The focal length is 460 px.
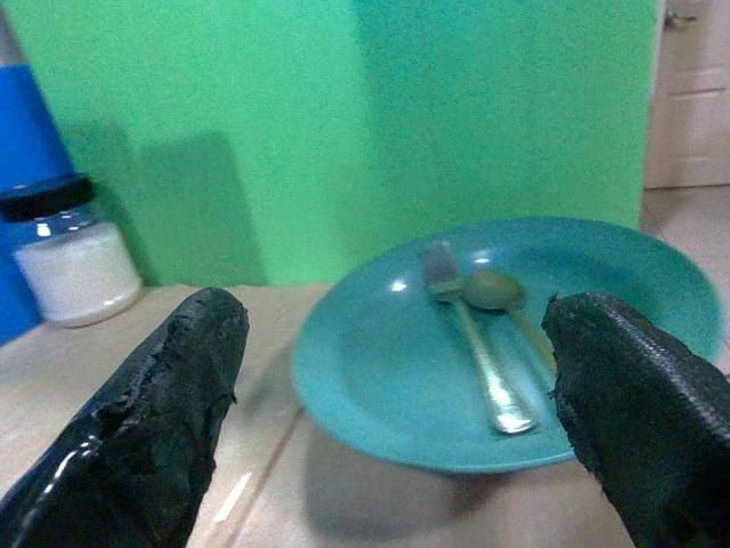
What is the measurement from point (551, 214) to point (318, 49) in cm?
24.8

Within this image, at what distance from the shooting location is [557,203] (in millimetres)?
396

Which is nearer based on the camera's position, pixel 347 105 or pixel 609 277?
pixel 609 277

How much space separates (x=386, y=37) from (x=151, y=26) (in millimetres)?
237

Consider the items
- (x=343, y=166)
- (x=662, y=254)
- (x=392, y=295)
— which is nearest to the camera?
(x=662, y=254)

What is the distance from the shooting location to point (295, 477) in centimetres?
27.3

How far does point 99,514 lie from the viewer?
6.1 centimetres

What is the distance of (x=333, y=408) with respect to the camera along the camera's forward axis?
0.244 m

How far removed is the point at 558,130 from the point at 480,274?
148 millimetres

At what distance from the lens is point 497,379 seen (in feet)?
0.792

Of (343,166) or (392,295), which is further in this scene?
(343,166)

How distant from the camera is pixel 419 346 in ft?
0.943

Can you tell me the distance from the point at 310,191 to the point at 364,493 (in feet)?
0.992

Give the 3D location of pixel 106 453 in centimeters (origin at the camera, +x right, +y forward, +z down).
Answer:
(-3.4, 6.1, 2.4)

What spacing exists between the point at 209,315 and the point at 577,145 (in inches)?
14.39

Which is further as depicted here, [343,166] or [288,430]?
[343,166]

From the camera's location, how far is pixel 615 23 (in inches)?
13.01

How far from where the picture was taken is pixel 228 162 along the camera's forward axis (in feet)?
1.601

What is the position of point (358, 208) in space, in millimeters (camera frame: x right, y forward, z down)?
(-5, 462, -61)

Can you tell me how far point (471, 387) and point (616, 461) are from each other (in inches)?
6.87

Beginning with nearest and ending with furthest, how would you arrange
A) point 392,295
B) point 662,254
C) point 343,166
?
1. point 662,254
2. point 392,295
3. point 343,166

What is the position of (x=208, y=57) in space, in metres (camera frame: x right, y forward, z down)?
(-0.149, 0.443, -0.202)

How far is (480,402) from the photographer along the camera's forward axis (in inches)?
9.35
